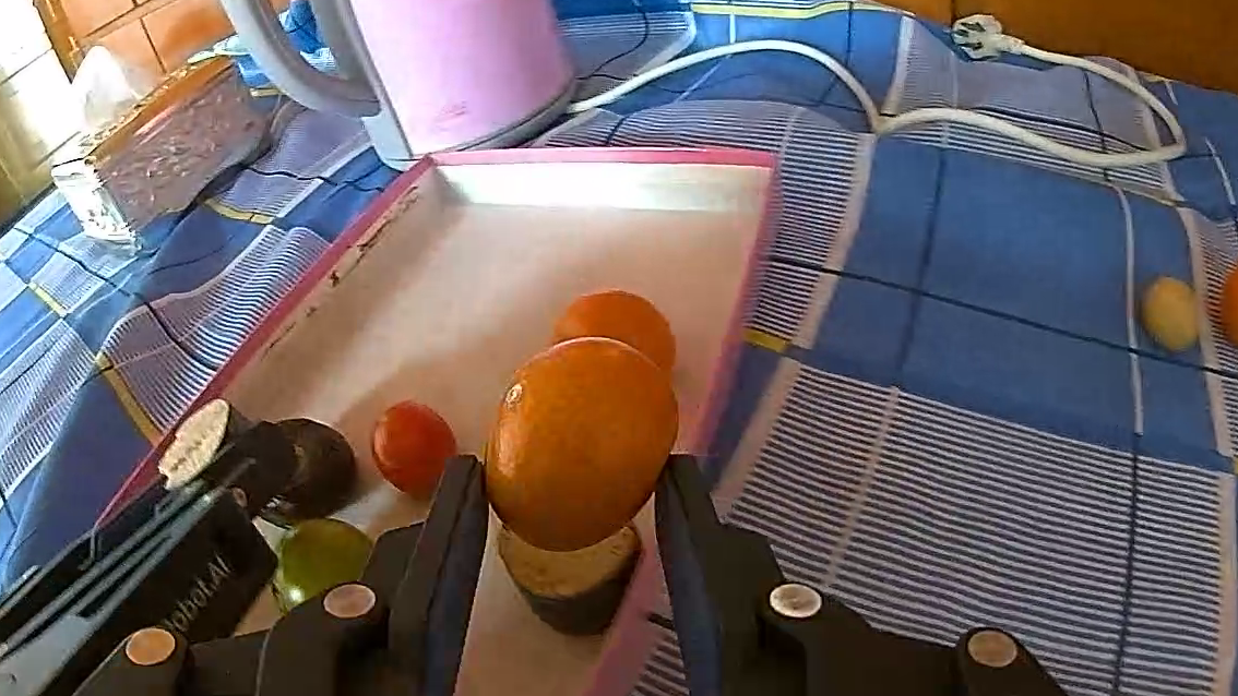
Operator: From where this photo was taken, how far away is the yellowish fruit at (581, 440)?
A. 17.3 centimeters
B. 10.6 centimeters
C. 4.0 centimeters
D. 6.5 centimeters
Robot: B
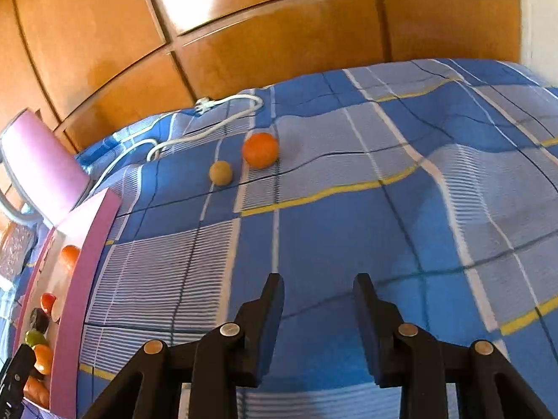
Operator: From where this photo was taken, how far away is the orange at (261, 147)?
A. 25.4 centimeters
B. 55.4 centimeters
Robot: A
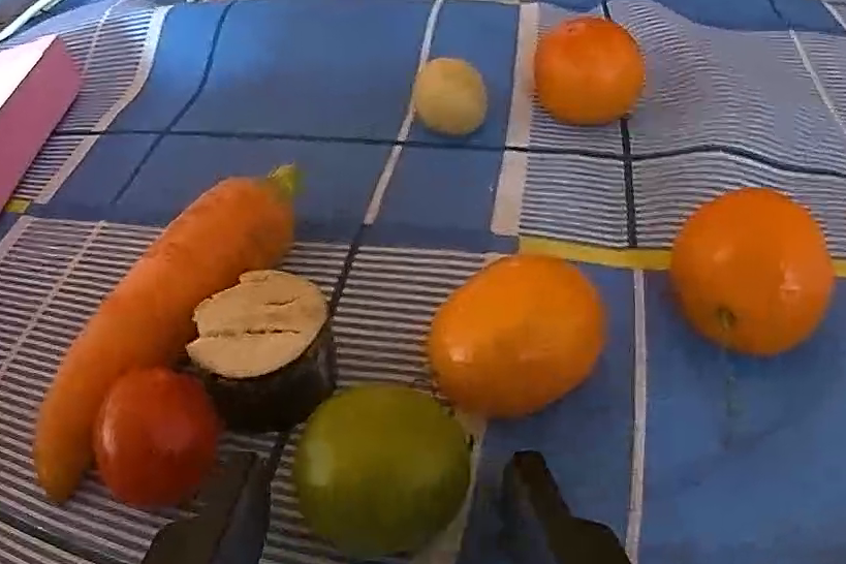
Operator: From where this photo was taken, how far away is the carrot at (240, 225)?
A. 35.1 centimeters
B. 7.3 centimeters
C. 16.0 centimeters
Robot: C
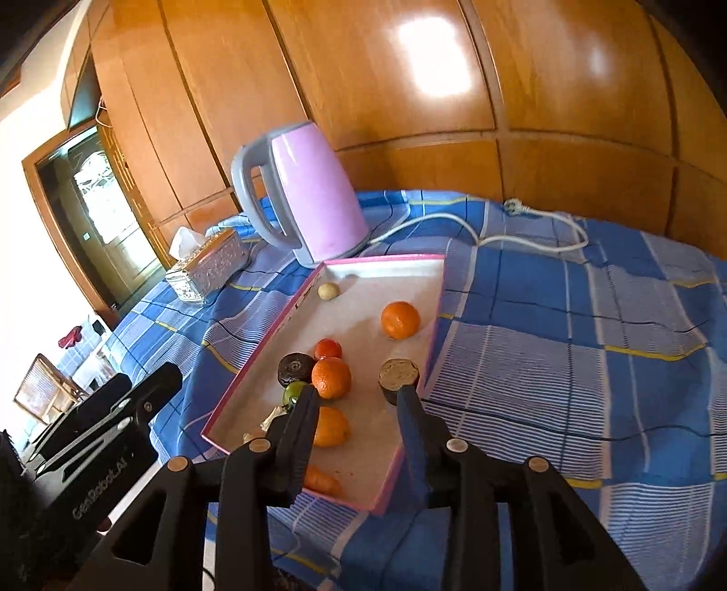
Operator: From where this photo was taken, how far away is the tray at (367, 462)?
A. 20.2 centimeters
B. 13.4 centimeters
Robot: A
